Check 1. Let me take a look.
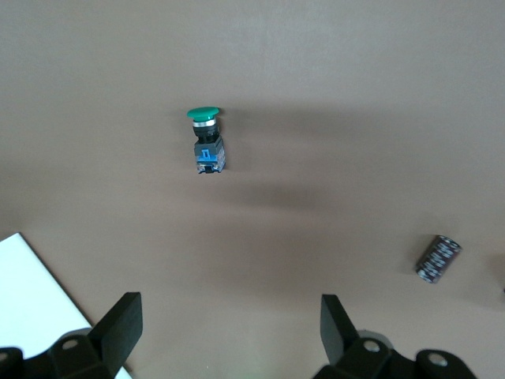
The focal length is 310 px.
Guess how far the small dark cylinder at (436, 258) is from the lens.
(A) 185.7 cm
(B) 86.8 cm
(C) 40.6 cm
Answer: C
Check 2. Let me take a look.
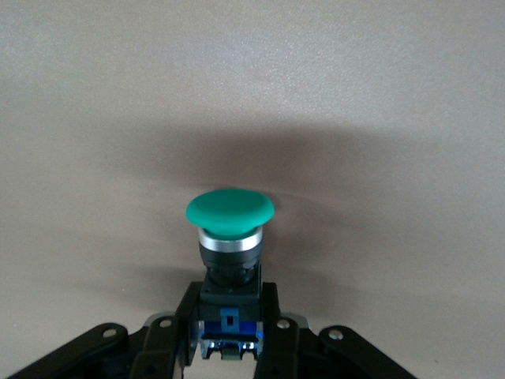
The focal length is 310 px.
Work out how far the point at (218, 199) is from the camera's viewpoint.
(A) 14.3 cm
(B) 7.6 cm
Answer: A
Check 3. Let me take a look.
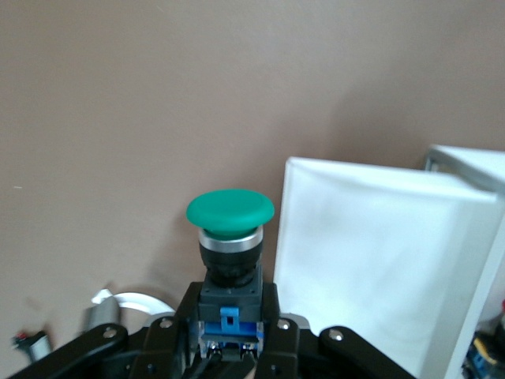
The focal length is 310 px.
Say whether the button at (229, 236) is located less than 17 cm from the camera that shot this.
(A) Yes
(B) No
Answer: A
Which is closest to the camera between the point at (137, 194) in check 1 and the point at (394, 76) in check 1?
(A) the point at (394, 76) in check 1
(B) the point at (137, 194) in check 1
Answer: A
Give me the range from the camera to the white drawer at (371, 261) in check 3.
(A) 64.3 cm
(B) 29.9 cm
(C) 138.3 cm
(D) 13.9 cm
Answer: B
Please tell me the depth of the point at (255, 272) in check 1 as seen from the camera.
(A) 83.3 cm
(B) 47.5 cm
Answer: B
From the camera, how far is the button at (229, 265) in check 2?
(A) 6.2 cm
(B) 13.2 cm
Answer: B
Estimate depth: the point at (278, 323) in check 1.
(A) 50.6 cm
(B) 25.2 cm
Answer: A
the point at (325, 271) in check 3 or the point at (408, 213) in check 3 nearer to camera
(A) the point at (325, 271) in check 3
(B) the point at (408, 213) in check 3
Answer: B
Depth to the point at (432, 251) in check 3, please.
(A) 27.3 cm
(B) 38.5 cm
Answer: A
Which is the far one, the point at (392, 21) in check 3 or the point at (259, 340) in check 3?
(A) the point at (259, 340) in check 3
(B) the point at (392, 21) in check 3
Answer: B
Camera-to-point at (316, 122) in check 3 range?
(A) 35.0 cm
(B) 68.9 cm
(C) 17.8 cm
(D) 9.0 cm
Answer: A
